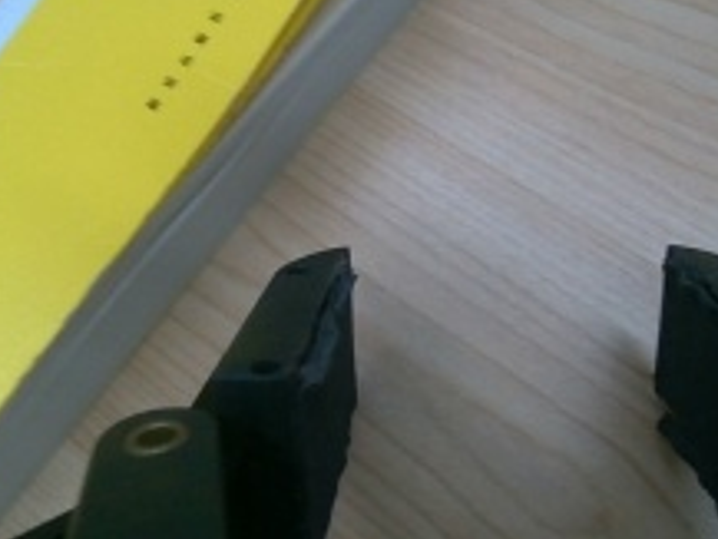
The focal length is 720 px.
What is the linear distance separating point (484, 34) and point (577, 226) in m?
0.05

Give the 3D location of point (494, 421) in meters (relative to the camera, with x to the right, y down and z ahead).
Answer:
(0.020, 0.023, 0.106)

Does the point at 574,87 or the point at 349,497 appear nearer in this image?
the point at 349,497

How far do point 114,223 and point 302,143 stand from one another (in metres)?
0.04

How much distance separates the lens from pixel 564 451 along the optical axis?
0.337 ft

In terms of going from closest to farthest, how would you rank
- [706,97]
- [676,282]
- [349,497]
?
1. [676,282]
2. [349,497]
3. [706,97]

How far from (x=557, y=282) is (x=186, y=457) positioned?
70 mm

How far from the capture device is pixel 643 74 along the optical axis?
0.430ft

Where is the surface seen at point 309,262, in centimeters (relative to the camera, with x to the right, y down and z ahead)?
(-0.6, -0.1, 9.5)

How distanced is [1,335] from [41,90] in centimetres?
3.8

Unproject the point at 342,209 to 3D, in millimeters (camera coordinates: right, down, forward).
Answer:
(-2, -10, 125)

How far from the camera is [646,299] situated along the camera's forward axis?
11.1 centimetres

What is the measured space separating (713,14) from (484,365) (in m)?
0.09

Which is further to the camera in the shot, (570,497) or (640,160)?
(640,160)

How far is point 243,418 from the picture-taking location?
69 millimetres

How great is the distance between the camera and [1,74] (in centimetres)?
11.6

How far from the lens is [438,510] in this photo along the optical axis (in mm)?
101

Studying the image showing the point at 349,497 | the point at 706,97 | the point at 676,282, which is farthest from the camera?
the point at 706,97

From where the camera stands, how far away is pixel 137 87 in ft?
0.36

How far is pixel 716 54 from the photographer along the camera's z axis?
0.431 ft

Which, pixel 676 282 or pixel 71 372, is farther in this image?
pixel 71 372

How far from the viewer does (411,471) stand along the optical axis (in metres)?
0.10

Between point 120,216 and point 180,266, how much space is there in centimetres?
1.5
